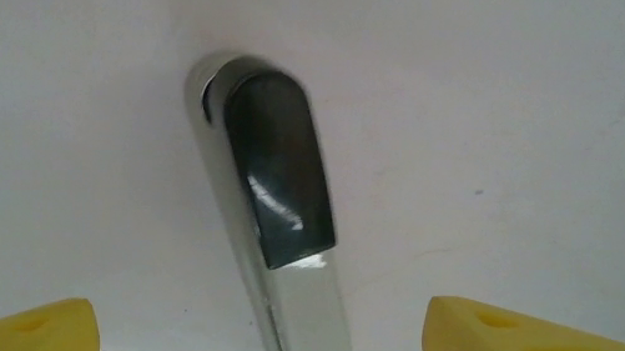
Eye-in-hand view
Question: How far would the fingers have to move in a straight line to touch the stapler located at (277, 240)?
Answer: approx. 6.4 cm

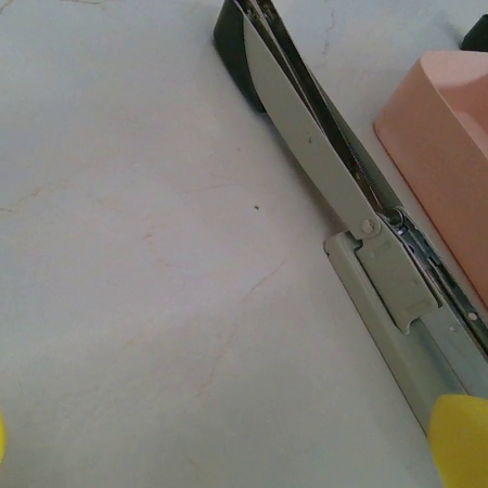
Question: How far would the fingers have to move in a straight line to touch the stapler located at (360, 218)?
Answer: approx. 11.7 cm

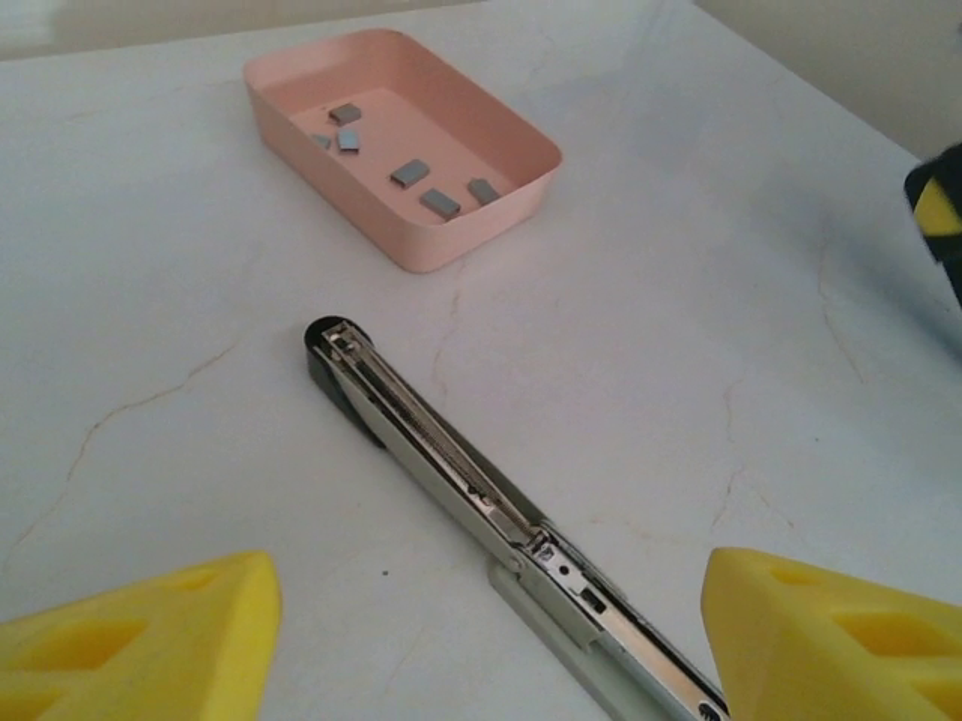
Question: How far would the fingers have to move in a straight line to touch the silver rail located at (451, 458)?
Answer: approx. 16.1 cm

